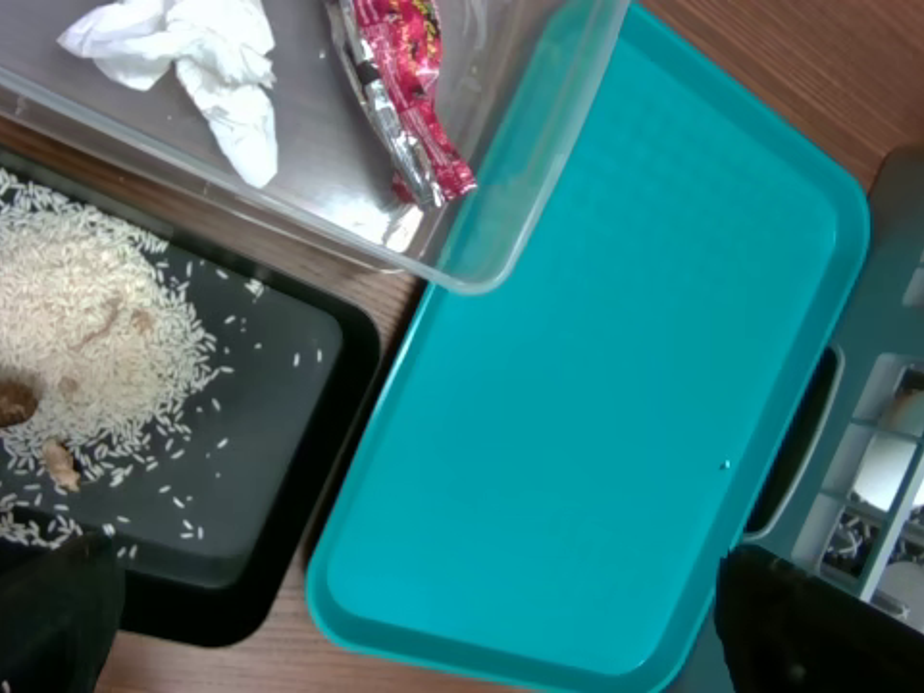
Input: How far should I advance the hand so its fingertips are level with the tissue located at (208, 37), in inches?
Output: About 8.4 inches, forward only.
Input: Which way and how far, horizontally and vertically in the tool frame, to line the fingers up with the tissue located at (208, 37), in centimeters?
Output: Shift 8.8 centimeters left and 7.5 centimeters up.
